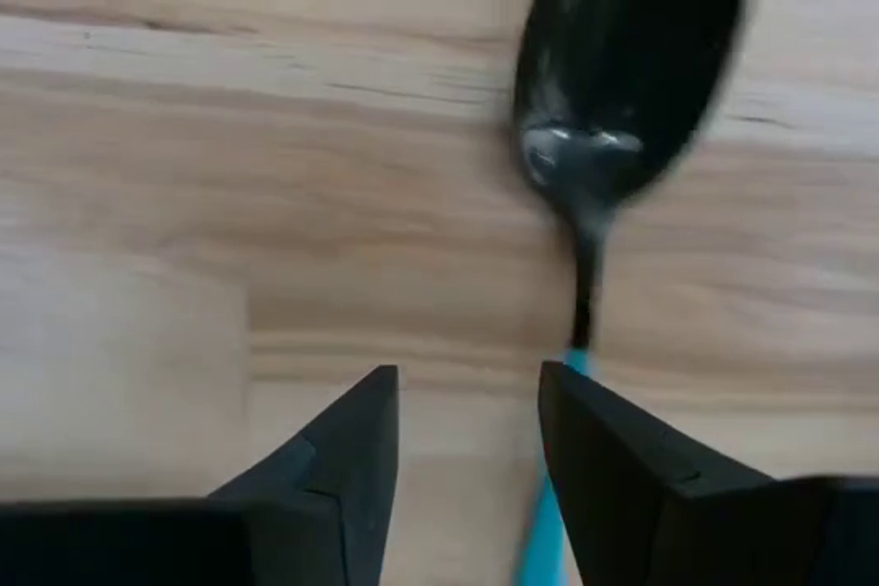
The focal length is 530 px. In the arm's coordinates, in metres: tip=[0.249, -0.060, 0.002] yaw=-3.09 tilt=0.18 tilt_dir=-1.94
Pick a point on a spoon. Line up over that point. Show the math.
Spoon: pixel (622, 57)
Where the gripper would land: (461, 368)
Error right in the image ≈ 0.029 m
Error up in the image ≈ 0.065 m
Image right, in the arm's axes = (cos(yaw), sin(yaw)) = (cos(-3.09), sin(-3.09)) = (-0.999, -0.052)
Image up, in the arm's axes = (-sin(yaw), cos(yaw)) = (0.052, -0.999)
Move = error right × image right + error up × image up = 0.029 × (-0.999, -0.052) + 0.065 × (0.052, -0.999) = (-0.026, -0.066) m
New position = tip + move = (0.249, -0.060) + (-0.026, -0.066) = (0.223, -0.126) m
Length of the move = √((-0.026)² + (-0.066)²) = 0.071 m
Lined up to begin with (within 0.02 m)? 0.071 ≥ 0.02, so no
